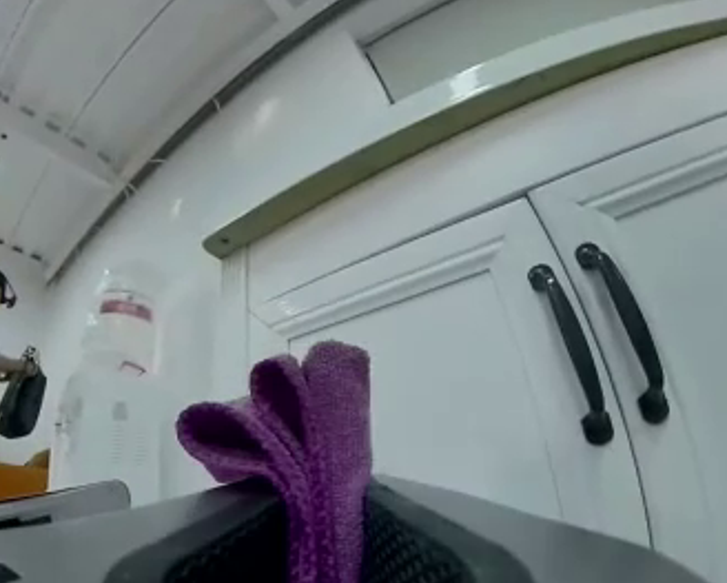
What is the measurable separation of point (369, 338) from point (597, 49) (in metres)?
0.338

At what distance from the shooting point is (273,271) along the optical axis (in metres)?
0.352

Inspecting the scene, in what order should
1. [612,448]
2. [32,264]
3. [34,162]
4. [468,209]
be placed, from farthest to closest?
[32,264] → [34,162] → [468,209] → [612,448]

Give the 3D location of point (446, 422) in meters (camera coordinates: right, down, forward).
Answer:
(0.059, 0.090, 0.223)

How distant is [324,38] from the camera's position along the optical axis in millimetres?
1681

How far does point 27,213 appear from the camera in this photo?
2.249m

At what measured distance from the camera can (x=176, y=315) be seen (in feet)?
4.259

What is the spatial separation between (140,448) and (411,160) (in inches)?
43.59

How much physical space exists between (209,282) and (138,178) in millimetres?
1726

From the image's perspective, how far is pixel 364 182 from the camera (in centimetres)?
34.1

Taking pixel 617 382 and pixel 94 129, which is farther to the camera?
pixel 94 129

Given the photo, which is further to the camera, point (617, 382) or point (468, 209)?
point (468, 209)

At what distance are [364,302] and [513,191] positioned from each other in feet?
0.506

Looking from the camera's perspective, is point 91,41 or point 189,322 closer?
point 189,322

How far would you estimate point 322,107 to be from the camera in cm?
136.9

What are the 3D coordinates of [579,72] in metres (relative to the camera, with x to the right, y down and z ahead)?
(0.204, -0.204, 0.260)

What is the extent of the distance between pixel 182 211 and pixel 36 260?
284.4cm

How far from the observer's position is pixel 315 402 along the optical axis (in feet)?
0.299

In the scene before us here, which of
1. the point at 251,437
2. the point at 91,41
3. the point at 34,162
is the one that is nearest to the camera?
the point at 251,437

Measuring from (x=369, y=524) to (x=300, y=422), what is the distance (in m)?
0.036

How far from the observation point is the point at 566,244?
0.746 feet

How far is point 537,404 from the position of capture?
20.0 centimetres

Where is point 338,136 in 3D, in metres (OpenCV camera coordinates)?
(-0.025, -0.163, 0.336)
